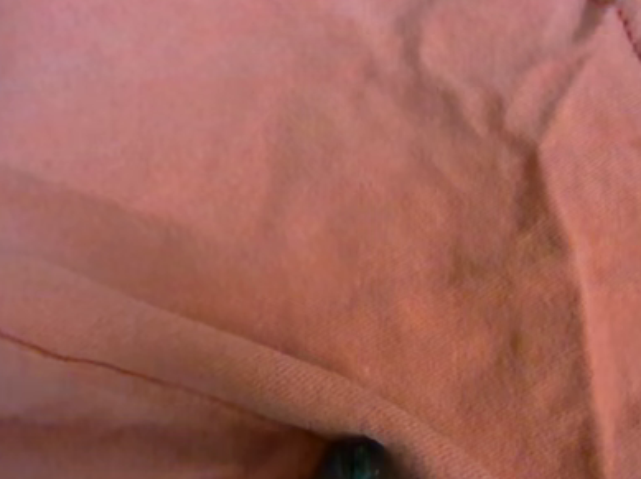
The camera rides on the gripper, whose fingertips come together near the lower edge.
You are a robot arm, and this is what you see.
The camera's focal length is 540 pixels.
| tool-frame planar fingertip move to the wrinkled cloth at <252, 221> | left: 0.021 meters, up: 0.035 meters |
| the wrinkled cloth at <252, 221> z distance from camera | 0.109 meters |
